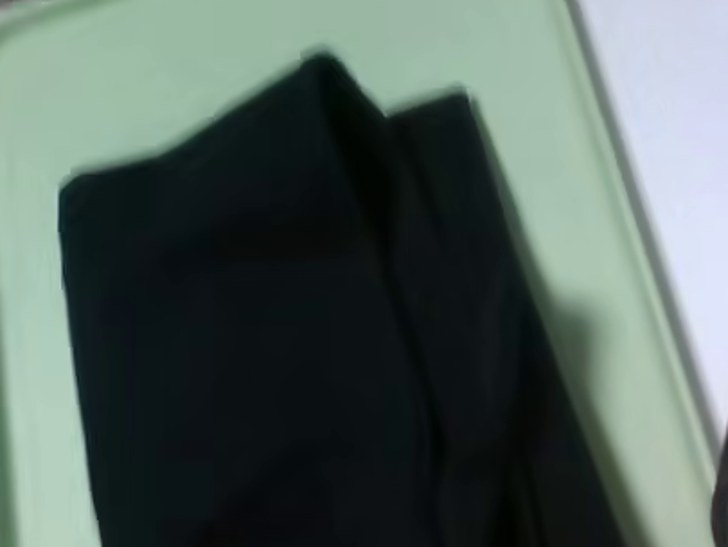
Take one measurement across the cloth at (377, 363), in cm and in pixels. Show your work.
Actual span ~ 16.8 cm
Endpoints: (83, 419), (543, 333)
Apparent span = sqrt((543 - 83)**2 + (419 - 333)**2) = 468 px
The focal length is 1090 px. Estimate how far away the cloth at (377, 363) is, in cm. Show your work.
Distance from the camera = focal length * actual span / apparent span = 1090 * 16.8 / 468 = 39.1 cm
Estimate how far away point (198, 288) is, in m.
0.40
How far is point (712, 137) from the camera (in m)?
0.40
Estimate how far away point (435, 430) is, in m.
0.35
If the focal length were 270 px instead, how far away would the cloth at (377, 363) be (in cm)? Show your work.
Distance from the camera = focal length * actual span / apparent span = 270 * 16.8 / 468 = 9.7 cm
